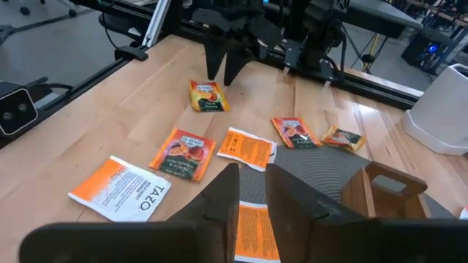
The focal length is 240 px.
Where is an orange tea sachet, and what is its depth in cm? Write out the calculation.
Location: (208, 98)
Opposite edges: (191, 96), (224, 96)
Size in pixels = 224 - 191 = 33 px
Actual size: about 6.1 cm
Depth = focal length * actual size / size in pixels = 240 * 6.1 / 33 = 44.4 cm
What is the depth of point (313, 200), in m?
0.070
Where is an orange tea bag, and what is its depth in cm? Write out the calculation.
Location: (180, 160)
Opposite edges: (161, 147), (207, 162)
Size in pixels = sqrt((207 - 161)^2 + (162 - 147)^2) = 48 px
Actual size: about 6.3 cm
Depth = focal length * actual size / size in pixels = 240 * 6.3 / 48 = 31.5 cm
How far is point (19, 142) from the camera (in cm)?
26.7
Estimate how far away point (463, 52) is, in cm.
400.4
